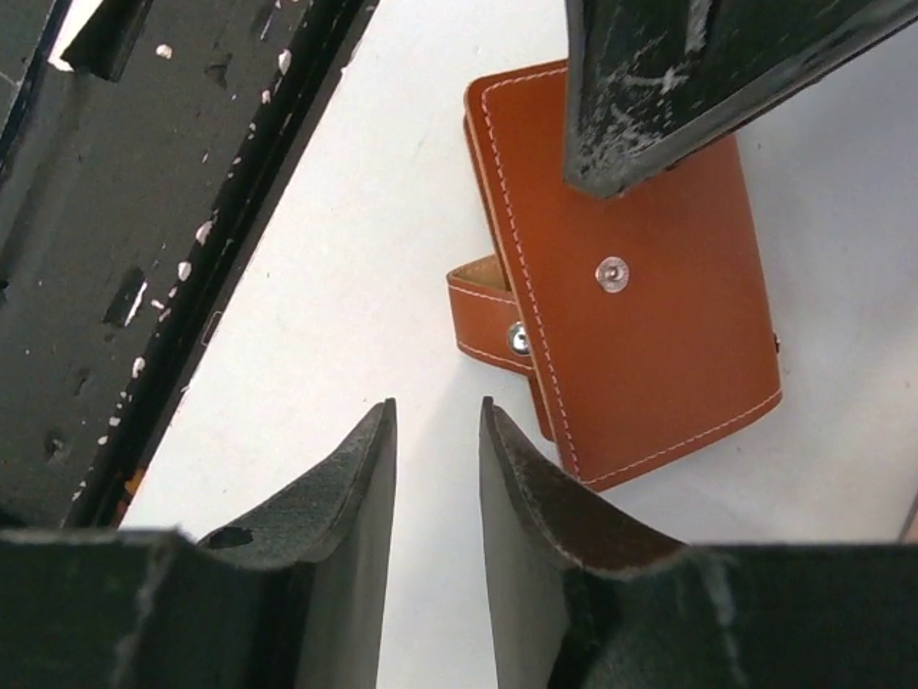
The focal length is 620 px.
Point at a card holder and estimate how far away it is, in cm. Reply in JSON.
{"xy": [613, 302], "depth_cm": 14.9}
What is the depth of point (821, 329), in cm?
19.3
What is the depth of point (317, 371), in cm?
19.2
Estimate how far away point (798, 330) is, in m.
0.19
